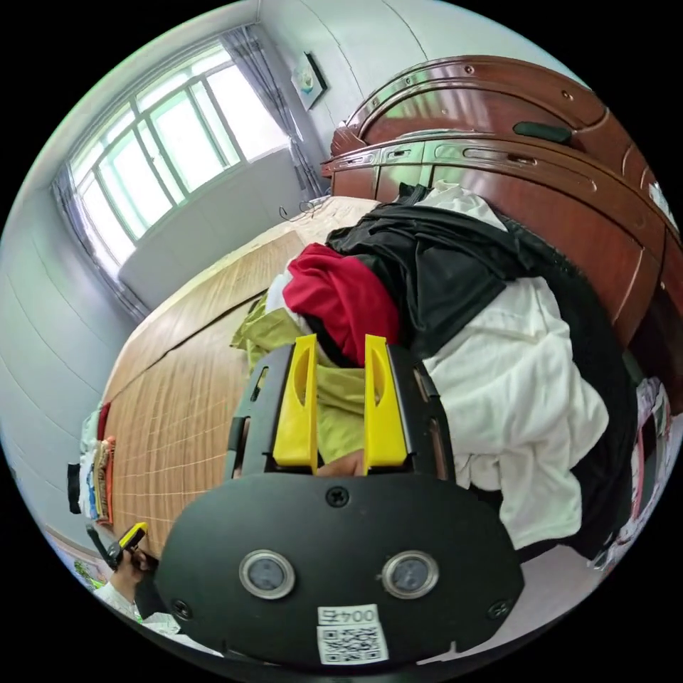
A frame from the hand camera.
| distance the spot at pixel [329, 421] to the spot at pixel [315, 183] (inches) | 92 |
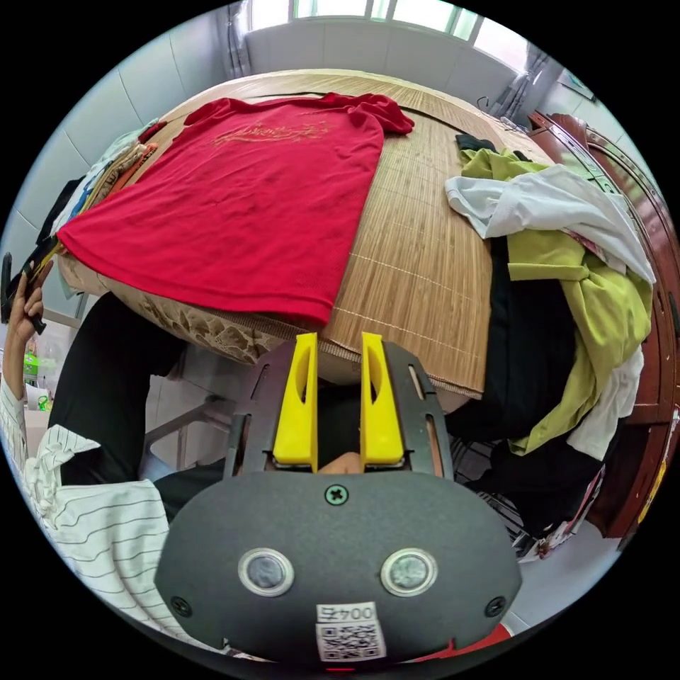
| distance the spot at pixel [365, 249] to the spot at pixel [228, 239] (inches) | 7 |
